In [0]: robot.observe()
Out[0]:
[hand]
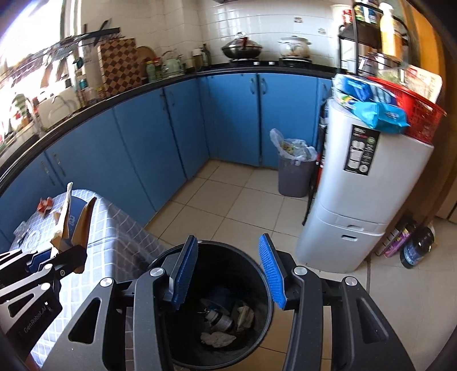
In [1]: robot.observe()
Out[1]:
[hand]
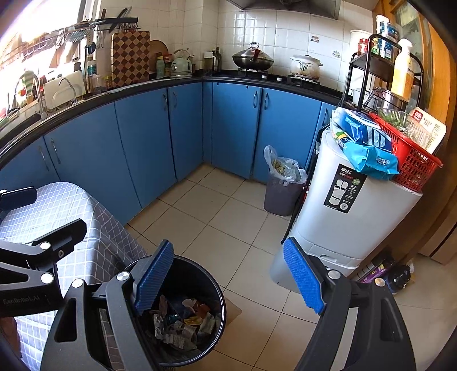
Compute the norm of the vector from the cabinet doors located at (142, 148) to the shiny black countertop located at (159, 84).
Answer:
38.2 centimetres.
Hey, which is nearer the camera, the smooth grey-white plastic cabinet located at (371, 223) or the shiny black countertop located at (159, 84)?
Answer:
The smooth grey-white plastic cabinet.
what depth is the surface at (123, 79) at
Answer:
86.2 centimetres.
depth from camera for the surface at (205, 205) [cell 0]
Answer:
113.4 centimetres.
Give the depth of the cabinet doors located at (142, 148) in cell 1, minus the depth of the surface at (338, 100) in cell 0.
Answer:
51.7 centimetres.
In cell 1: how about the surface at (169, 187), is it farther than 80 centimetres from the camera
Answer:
Yes.
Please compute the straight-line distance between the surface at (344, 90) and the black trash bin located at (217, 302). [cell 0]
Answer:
65.1 centimetres.
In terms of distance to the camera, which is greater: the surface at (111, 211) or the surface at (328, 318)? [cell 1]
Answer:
The surface at (111, 211).
